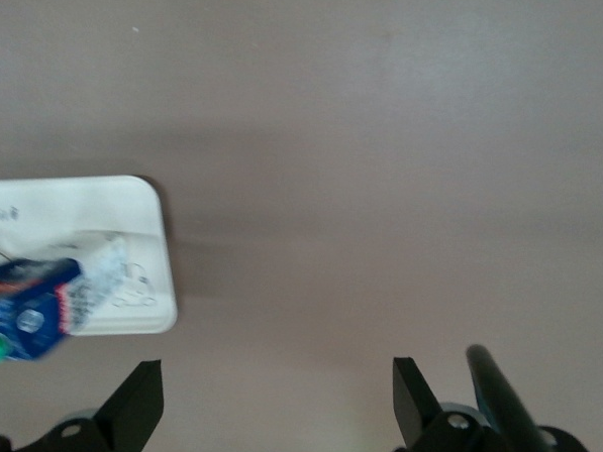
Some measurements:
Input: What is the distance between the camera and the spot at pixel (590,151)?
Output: about 46.2 centimetres
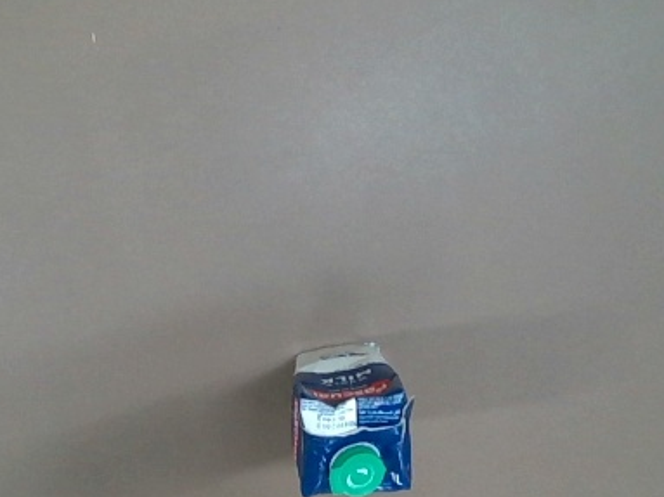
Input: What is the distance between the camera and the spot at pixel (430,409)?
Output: about 60.5 centimetres
